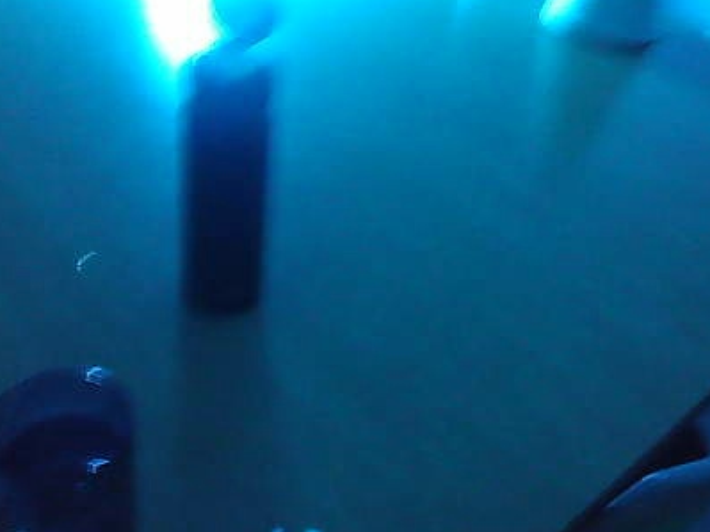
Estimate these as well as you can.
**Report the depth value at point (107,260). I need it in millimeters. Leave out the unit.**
691

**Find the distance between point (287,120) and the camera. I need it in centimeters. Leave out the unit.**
90.8

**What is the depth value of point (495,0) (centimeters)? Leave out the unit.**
126.7

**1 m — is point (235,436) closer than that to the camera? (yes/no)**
yes

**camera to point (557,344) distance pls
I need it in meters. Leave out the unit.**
0.678

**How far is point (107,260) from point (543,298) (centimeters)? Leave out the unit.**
38.1

